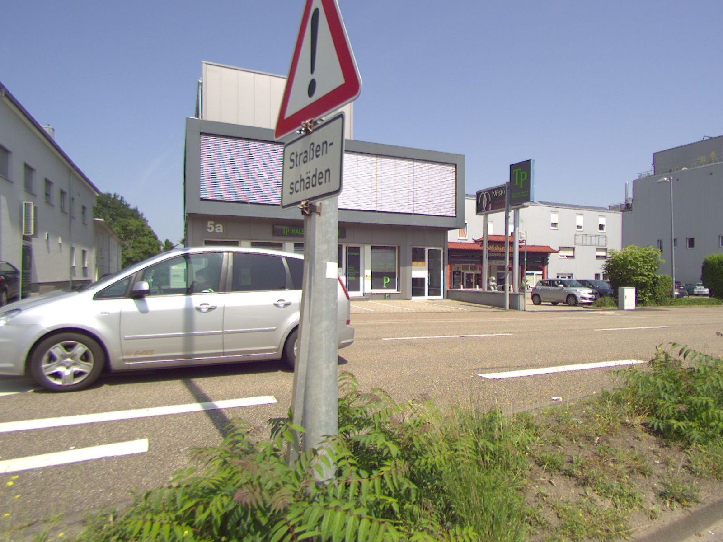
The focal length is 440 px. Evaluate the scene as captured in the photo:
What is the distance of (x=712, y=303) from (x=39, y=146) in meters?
36.9

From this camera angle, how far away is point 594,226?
48.6m

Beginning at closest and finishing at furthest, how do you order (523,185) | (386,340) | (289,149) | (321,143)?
(321,143), (289,149), (386,340), (523,185)

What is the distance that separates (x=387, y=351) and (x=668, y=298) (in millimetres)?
22697

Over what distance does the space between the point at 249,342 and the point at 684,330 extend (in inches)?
420

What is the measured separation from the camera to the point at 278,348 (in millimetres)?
5736

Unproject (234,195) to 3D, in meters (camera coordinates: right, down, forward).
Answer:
(-5.36, -3.06, 19.10)

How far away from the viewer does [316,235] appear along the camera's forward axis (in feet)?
70.7

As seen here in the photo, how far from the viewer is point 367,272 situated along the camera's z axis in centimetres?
641

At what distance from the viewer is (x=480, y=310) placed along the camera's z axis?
16652 millimetres

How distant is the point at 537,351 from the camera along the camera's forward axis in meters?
7.51

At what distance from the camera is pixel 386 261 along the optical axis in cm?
2327

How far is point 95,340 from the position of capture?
4.92 metres

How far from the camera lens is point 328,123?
174 centimetres

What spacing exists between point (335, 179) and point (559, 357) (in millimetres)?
6216

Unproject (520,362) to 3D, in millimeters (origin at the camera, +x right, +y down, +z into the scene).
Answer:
(2378, 1308, 6547)

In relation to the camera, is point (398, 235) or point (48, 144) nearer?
point (398, 235)

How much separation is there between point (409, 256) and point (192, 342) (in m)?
18.7

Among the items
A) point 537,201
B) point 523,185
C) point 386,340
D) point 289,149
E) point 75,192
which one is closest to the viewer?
point 289,149

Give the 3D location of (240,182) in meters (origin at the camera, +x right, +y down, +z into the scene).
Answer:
(-5.12, -3.62, 19.23)

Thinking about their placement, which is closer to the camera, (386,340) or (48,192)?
(386,340)

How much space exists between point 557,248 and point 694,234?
67.4 feet

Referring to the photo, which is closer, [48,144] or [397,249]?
[397,249]
